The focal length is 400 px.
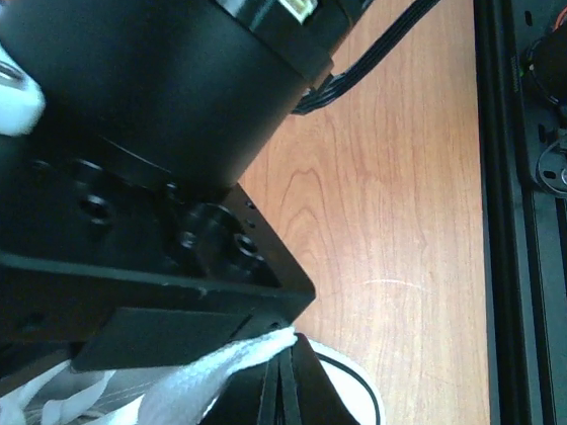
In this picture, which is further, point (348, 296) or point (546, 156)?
point (546, 156)

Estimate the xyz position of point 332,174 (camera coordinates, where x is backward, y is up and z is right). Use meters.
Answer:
(-0.279, 0.027, 0.034)

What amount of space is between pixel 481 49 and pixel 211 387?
14.60 inches

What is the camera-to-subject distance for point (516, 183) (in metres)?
0.305

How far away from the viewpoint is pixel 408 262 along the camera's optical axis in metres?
0.272

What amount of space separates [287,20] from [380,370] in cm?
23.5

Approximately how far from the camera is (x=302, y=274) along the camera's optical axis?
3.37 inches

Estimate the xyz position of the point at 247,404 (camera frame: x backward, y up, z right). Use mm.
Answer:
(-63, -31, -6)

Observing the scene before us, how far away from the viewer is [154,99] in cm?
6.2

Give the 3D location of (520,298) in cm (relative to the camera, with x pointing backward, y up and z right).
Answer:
(-28.1, -6.1, 16.9)

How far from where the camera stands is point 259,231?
0.089m

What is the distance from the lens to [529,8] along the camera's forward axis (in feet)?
1.139

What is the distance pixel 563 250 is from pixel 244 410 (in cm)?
32.7

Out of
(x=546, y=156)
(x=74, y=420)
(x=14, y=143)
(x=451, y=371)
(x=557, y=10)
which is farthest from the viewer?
(x=557, y=10)

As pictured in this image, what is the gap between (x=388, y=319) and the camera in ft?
0.849

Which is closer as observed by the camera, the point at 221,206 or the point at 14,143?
the point at 14,143

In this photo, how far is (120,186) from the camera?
0.064m

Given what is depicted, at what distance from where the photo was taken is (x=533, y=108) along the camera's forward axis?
316 millimetres

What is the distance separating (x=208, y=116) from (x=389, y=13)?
1.042ft

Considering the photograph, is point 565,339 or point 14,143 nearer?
point 14,143

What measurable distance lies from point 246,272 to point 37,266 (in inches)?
1.42

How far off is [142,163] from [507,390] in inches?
11.57

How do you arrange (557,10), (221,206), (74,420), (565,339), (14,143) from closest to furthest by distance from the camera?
(14,143) → (221,206) → (74,420) → (565,339) → (557,10)
